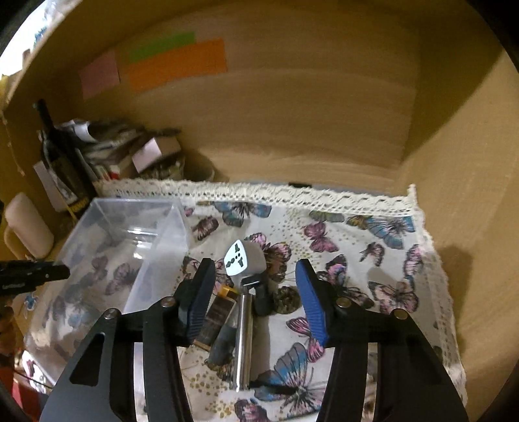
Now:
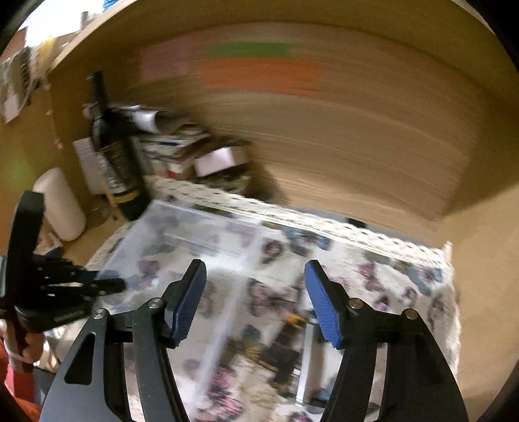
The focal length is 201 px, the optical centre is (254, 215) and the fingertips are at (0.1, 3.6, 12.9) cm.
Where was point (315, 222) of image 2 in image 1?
[249, 191]
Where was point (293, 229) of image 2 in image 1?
[226, 202]
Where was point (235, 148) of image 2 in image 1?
[162, 138]
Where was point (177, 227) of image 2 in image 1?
[122, 222]
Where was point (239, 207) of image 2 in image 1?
[175, 192]
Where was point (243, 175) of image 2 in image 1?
[176, 162]
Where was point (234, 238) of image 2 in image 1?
[170, 221]
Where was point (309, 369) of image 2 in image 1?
[246, 347]
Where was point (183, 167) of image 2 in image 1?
[122, 167]
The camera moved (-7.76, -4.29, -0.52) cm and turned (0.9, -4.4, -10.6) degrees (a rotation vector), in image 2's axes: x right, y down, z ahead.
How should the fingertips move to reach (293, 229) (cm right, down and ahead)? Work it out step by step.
Same point in image 1: (226, 202)
Lens distortion: small
Without the rotation = (226, 202) rotated by (-0.9, 4.4, 10.6) degrees = (244, 202)
Shift in x = 244 − 293 = -49 px
Pixels from centre = 244 − 254 = -10 px
Depth = (focal length × move right − pixels from centre × move ahead) / shift = (201 × (-7.76) − (-10) × (-0.52)) / (-49) = (-1559.76 − 5.2) / (-49) = -1564.96 / (-49) = 31.9 cm
Right of the camera ≈ 6.4 cm
Down from the camera ≈ 2.2 cm
Offset = (right, down, depth) − fingertips = (6.4, 2.2, 31.9) − (0.1, 3.6, 12.9) = (6.3, -1.4, 19.0) cm
Between the fingers? no
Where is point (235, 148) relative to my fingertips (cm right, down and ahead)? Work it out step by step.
Same point in image 1: (162, 138)
Lens distortion: too large to triangulate
Depth ≈ 33.9 cm
Right of the camera ≈ -3.4 cm
Down from the camera ≈ -11.7 cm
Offset = (right, down, depth) − fingertips = (-3.4, -11.7, 33.9) − (0.1, 3.6, 12.9) = (-3.5, -15.3, 21.0) cm
Between the fingers? no
